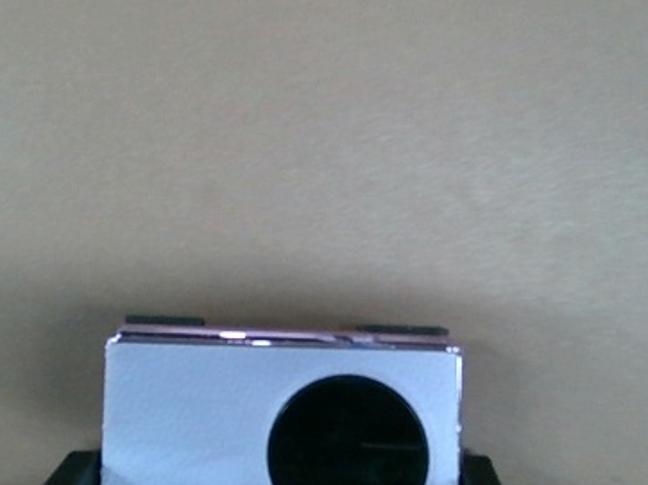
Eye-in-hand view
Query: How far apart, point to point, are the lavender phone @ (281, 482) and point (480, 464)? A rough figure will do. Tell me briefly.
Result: It's about 4 centimetres.
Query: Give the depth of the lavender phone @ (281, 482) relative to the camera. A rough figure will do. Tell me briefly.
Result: It's roughly 14 centimetres from the lens.
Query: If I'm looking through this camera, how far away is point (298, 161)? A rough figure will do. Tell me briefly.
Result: Depth: 16 centimetres.
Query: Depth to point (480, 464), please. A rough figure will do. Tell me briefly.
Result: Close to 15 centimetres.
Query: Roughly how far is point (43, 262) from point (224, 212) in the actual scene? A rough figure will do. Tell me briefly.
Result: Looks like 5 centimetres.
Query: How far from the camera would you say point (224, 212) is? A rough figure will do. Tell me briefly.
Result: Maybe 16 centimetres.
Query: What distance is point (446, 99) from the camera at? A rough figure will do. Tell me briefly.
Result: About 16 centimetres from the camera.
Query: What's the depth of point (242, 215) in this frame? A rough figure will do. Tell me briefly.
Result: 16 centimetres, roughly.
